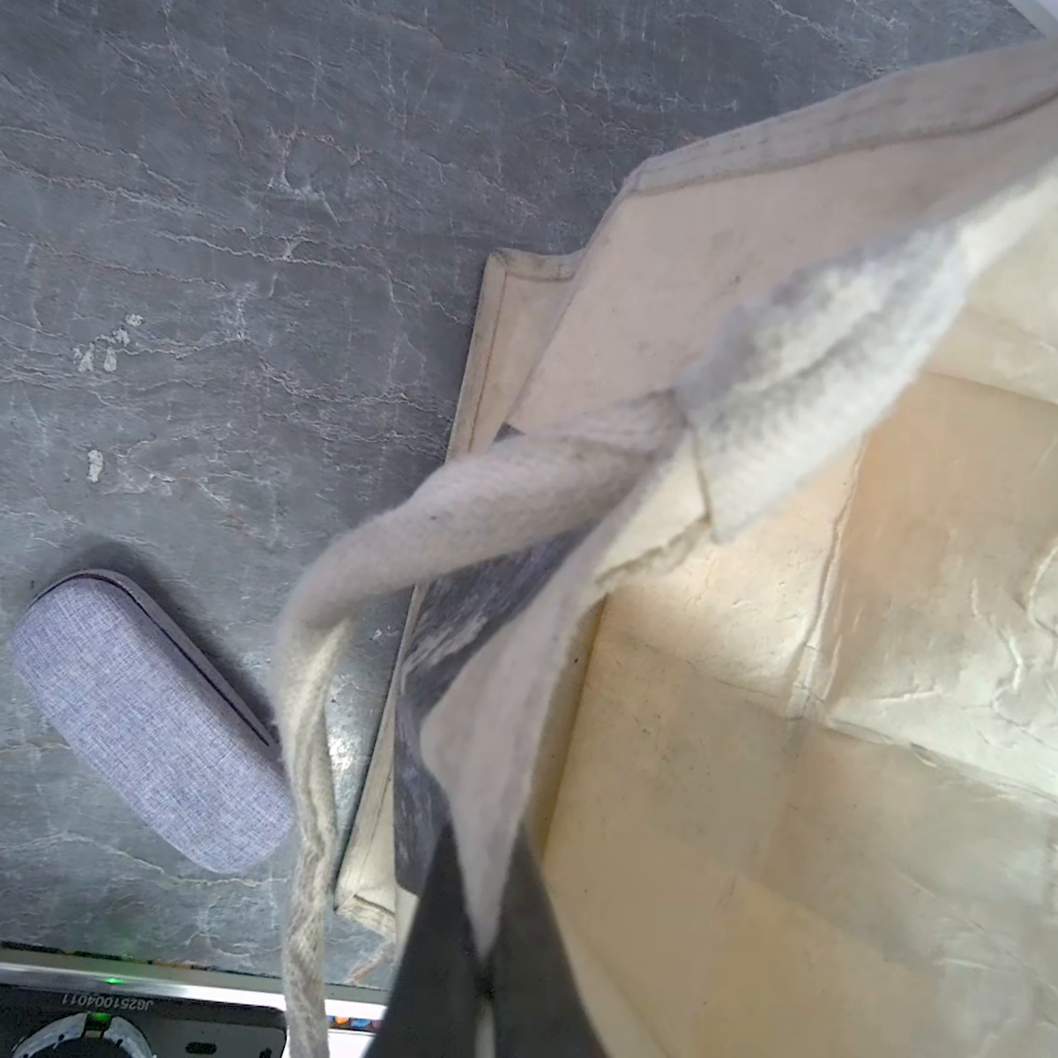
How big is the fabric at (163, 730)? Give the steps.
Actual size ≈ 15.7 cm
Edge pixels: (42, 595), (270, 851)
Size in the image = sqrt((270 - 42)^2 + (851 - 595)^2) = 343 px
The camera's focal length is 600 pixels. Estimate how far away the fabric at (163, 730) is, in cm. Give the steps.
Distance = focal length * actual size / size in the image = 600 * 15.7 / 343 = 27.5 cm
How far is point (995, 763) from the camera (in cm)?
25.0
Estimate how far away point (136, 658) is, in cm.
27.1
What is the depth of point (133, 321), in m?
0.29
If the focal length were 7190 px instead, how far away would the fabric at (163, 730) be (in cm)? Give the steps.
Distance = focal length * actual size / size in the image = 7190 * 15.7 / 343 = 329.1 cm
